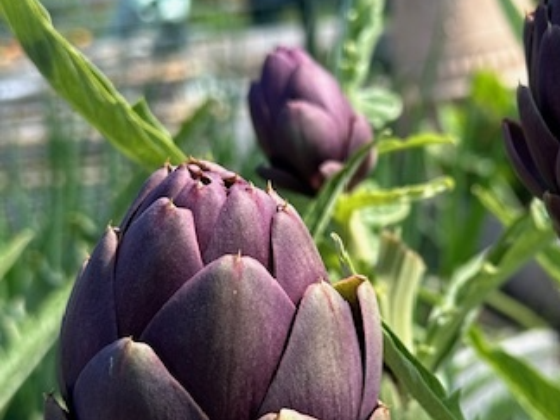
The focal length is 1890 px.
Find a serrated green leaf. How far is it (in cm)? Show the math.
Position in the image: (483, 282)
Edges: (426, 358), (538, 218)
Span in the image = √((538 - 426)² + (358 - 218)²) = 179 px
True span ≈ 7.0 cm
Depth = focal length · true span / span in the image = 1890 · 7.0 / 179 = 73.9 cm
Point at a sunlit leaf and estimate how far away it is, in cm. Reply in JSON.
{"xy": [547, 401], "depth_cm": 76.8}
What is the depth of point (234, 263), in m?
0.526
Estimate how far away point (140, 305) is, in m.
0.532
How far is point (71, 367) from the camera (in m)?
0.542
